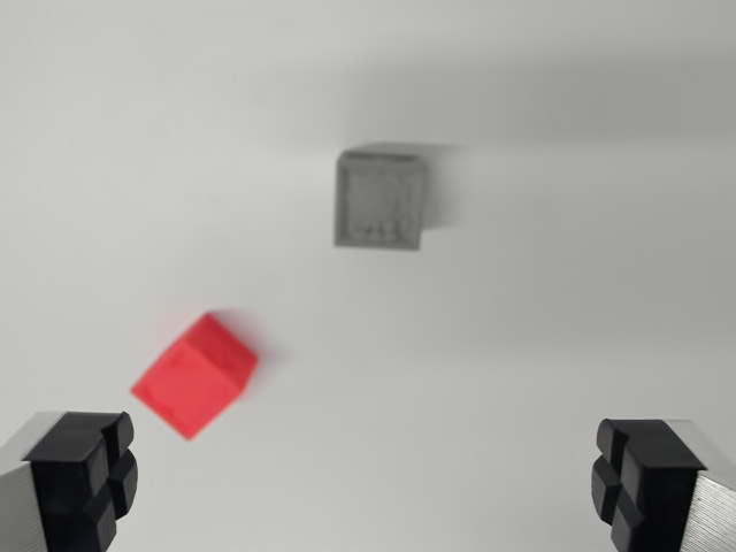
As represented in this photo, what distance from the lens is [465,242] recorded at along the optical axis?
41.4 centimetres

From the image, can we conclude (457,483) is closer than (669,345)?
No

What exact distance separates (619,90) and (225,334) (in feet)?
1.047

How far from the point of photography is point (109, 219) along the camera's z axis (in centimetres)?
41.1

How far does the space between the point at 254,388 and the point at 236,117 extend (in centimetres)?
19.9

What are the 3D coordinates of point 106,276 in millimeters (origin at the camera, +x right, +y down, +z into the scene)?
(-195, -1, 422)

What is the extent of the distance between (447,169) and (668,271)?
6.91 inches

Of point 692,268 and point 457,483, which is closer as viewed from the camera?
point 692,268

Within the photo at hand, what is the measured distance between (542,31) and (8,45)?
1.133ft

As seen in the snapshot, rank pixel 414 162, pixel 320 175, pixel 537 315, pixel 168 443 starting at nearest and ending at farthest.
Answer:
pixel 414 162, pixel 320 175, pixel 537 315, pixel 168 443

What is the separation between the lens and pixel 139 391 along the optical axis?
0.391 metres

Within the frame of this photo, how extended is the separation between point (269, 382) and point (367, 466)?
0.104 metres

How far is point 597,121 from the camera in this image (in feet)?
1.280

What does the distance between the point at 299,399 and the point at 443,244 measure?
6.41 inches

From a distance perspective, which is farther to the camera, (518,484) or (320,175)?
(518,484)

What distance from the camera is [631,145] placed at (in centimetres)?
39.4

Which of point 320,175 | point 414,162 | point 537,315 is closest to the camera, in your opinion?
point 414,162

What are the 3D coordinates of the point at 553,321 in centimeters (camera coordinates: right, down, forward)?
(13.0, 3.2, 43.0)

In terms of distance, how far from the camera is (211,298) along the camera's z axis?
16.79 inches

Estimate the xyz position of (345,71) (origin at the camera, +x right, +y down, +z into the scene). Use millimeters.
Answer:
(-21, -135, 382)

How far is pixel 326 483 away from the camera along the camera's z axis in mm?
470

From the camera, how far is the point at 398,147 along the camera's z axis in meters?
0.396

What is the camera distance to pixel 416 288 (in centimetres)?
42.3
